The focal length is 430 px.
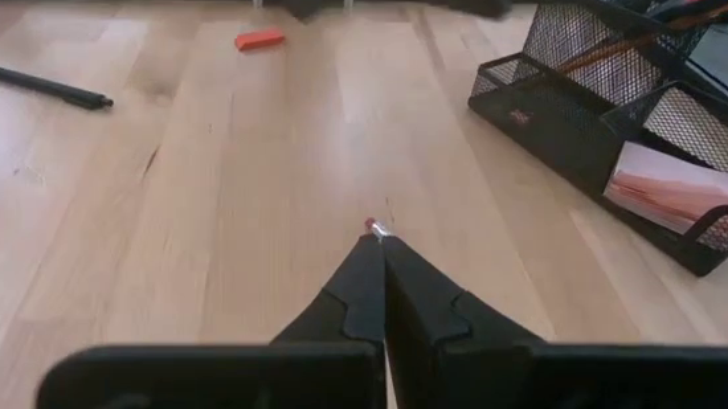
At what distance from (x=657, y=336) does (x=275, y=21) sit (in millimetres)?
434

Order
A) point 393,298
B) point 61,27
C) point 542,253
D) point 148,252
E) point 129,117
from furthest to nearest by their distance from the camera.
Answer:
point 61,27 > point 129,117 > point 542,253 > point 148,252 > point 393,298

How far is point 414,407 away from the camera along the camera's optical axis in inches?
3.05

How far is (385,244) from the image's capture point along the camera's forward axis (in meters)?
0.098

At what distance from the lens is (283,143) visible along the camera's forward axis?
1.064ft

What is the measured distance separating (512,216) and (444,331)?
246mm

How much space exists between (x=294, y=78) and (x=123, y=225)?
0.660ft

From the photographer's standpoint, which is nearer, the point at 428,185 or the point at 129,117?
the point at 428,185

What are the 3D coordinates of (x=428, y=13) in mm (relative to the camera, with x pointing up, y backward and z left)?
(224, -504, -75)

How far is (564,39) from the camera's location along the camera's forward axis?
34.6 cm

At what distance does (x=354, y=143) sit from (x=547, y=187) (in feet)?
0.473

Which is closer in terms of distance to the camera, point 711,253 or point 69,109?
point 711,253

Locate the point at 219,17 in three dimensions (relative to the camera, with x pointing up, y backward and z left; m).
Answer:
(0.207, -0.462, 0.161)

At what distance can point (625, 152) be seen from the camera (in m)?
0.333

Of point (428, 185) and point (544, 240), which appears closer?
point (544, 240)

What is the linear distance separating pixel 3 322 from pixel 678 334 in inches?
13.97

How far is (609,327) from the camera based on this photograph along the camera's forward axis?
242 millimetres

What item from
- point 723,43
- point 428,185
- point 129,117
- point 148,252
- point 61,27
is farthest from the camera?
point 723,43

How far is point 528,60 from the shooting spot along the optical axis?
368mm

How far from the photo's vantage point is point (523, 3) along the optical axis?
54.9 centimetres

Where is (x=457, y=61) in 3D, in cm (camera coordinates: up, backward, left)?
(14.3, -43.2, -9.3)

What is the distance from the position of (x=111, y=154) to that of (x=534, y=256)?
297 millimetres

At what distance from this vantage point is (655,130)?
36.0cm
